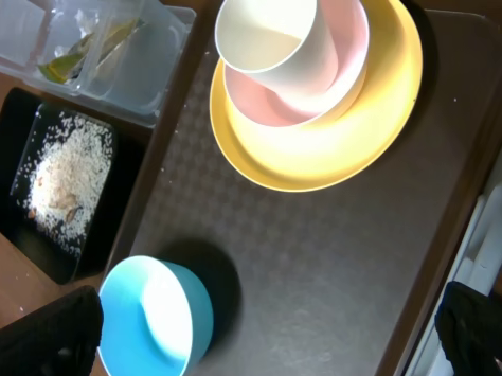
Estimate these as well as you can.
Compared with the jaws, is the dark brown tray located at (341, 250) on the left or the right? It's right for the dark brown tray.
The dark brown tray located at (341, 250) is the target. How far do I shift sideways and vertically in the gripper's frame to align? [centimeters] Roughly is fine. Move 6 centimeters to the right and 8 centimeters down.
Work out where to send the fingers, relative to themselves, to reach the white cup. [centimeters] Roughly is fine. 0 centimeters to the right, 7 centimeters up and 18 centimeters forward.
